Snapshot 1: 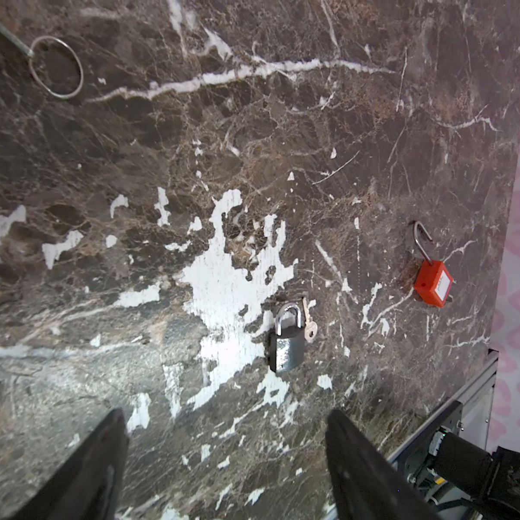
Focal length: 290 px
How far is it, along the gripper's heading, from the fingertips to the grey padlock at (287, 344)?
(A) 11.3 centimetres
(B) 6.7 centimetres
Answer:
A
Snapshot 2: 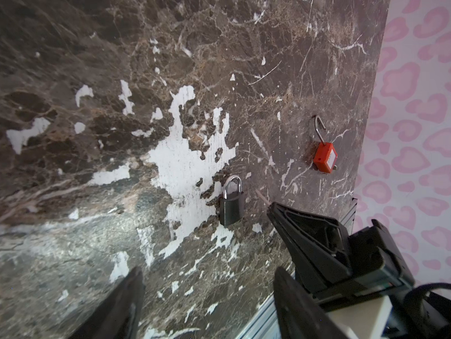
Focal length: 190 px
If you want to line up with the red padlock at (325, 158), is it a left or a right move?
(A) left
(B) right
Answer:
B
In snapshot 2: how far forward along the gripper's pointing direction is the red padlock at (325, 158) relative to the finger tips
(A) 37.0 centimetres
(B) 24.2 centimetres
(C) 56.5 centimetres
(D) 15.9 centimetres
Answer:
B
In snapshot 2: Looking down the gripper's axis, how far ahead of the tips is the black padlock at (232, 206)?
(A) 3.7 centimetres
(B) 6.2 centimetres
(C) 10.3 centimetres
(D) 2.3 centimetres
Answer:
C
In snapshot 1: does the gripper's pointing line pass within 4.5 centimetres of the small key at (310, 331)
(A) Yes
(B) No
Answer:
B
